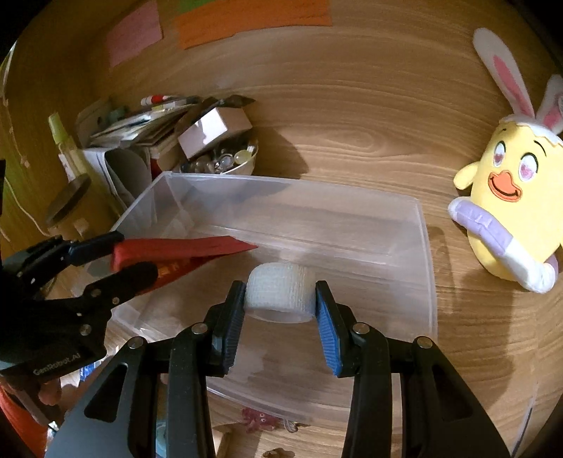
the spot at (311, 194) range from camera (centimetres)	17.7
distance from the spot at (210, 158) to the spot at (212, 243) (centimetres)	11.6
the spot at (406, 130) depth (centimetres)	21.4
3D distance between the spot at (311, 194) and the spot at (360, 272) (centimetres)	8.8
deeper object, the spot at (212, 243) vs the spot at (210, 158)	spot at (210, 158)
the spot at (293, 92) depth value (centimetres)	22.9
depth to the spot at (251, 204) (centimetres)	20.7
